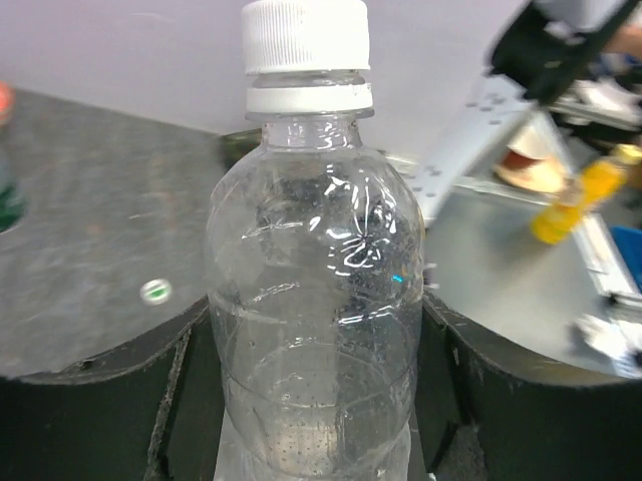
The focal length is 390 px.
How far off is the point at (21, 255) from whoever took this picture? Use a full sentence.
Answer: From where the picture was taken, the point at (21, 255) is about 50.7 cm away.
For my depth test, please say which of the point at (452, 443) and the point at (10, 287) is the farther object. Use a full sentence.
Answer: Out of the point at (452, 443) and the point at (10, 287), the one further from the camera is the point at (10, 287).
Quick one: depth of the point at (343, 373)? Use a full sentence.
Answer: The depth of the point at (343, 373) is 9.0 cm.
